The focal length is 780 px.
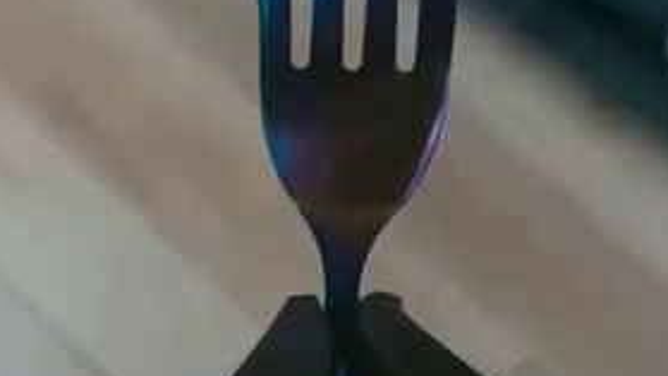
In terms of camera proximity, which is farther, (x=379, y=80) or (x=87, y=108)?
(x=87, y=108)

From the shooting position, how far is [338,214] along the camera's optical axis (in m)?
0.102

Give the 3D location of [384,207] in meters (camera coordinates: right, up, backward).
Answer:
(0.006, -0.002, -0.102)

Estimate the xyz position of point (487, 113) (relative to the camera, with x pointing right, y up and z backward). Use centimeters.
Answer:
(3.8, 1.9, -20.2)

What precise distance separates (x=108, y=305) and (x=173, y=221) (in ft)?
0.108

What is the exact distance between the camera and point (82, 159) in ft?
0.720

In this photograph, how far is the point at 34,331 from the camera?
229 mm

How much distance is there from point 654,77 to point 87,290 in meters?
0.160

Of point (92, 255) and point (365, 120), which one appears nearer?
point (365, 120)

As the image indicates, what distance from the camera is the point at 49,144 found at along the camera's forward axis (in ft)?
0.723

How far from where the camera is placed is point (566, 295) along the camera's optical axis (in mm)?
205

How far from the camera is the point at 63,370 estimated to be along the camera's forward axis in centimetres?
22.9

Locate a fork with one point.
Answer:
(355, 128)

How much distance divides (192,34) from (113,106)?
3.1 cm

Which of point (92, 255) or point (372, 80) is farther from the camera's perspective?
point (92, 255)

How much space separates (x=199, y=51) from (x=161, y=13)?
15 millimetres

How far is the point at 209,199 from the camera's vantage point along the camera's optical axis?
21.6cm

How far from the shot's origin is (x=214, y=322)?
8.66 inches
